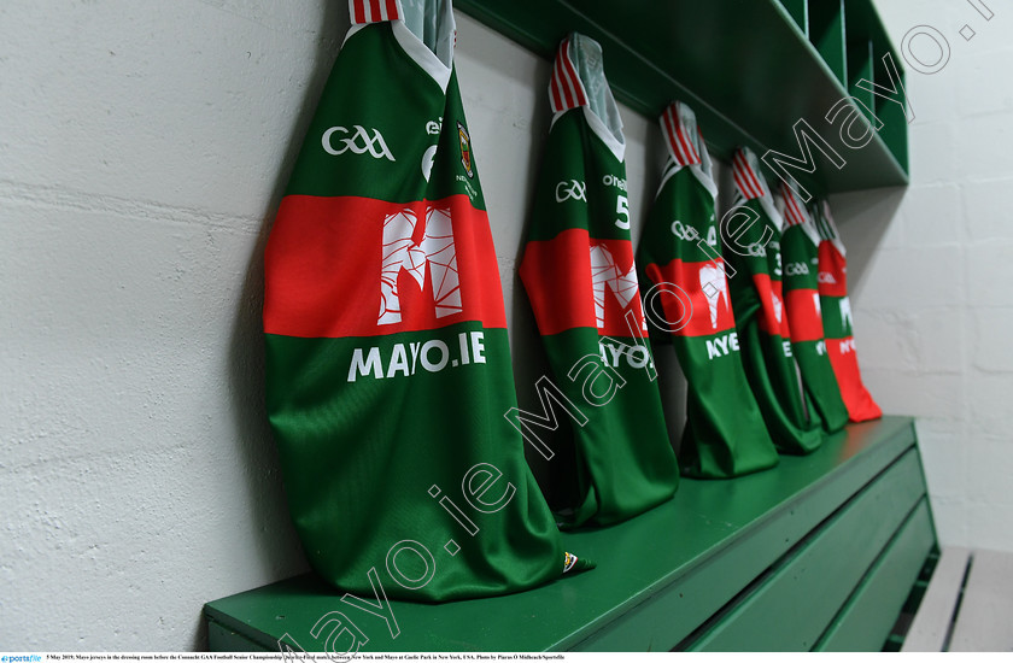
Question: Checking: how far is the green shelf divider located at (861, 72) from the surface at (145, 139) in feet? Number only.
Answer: 6.4

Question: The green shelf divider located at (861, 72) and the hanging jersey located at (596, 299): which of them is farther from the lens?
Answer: green shelf divider

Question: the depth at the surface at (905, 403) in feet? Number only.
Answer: 7.8

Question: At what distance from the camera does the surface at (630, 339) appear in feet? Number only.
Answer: 4.3

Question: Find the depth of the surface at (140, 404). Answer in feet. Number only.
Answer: 2.7

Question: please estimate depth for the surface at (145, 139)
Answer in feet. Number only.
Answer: 2.7

